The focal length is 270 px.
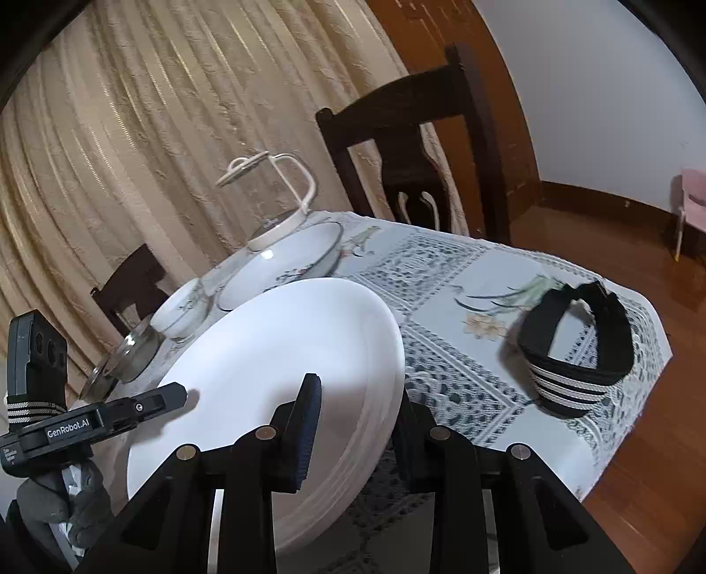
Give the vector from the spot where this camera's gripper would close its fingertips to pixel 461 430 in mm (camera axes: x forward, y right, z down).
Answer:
(-17, 49, 20)

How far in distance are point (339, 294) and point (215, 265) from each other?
0.743m

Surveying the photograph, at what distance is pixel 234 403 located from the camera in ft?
0.580

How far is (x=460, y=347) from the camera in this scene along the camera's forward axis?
0.150 meters

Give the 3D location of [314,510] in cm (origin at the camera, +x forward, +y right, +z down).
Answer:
(6.6, -1.2, 6.0)

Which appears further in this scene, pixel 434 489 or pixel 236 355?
pixel 236 355

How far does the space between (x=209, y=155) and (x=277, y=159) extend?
1.433ft

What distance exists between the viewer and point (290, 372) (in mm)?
173

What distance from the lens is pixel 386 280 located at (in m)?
0.239

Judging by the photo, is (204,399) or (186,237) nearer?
(204,399)

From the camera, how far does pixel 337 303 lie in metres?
0.167

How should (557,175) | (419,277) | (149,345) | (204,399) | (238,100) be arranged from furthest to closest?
(557,175) > (238,100) > (149,345) > (419,277) > (204,399)

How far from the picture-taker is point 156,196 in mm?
589

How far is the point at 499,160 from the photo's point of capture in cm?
31.9

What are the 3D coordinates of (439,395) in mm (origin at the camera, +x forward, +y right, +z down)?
(133, 44, 44)

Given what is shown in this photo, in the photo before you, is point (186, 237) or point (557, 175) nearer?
point (186, 237)

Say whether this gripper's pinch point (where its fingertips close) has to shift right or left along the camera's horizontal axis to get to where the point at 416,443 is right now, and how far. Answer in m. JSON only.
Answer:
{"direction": "right", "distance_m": 0.017}

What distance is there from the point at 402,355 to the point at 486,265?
13.6 centimetres

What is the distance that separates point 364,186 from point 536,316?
0.928m

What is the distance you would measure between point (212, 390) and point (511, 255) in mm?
260

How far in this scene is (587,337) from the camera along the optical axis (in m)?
0.109

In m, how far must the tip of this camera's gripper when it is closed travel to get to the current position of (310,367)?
0.046

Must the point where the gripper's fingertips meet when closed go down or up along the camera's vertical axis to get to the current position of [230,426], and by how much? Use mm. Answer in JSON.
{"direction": "down", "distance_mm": 45}

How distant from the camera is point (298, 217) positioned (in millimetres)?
539

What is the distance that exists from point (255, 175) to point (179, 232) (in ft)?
1.126

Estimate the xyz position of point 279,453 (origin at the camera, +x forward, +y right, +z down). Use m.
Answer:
(0.070, -0.022, 0.042)

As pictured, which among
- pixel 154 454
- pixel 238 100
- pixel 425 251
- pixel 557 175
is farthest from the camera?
pixel 557 175
